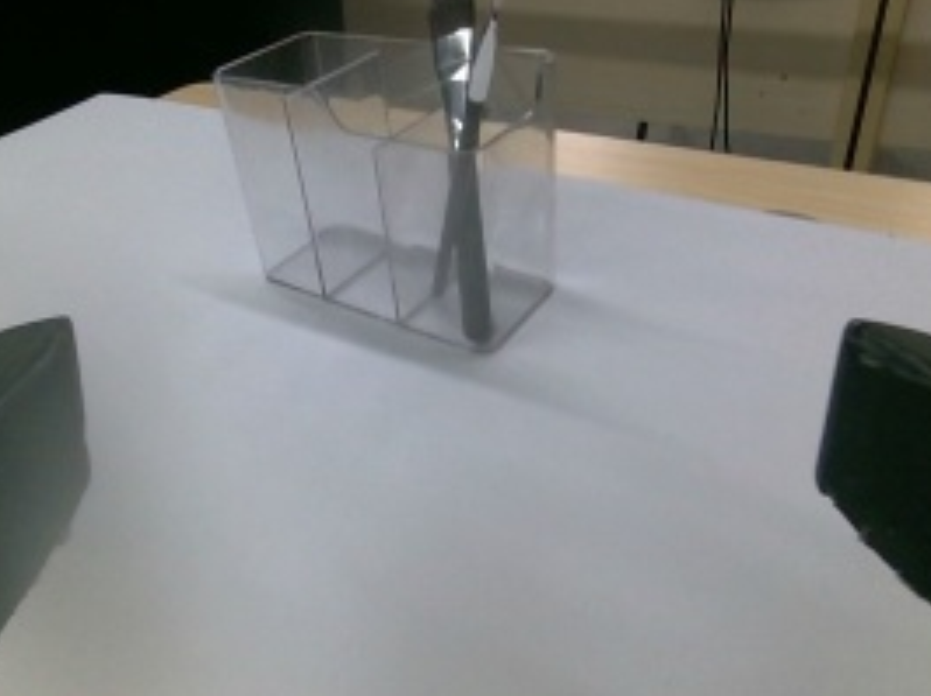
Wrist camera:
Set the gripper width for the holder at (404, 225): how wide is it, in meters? 0.131 m
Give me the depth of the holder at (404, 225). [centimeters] 28.1 cm
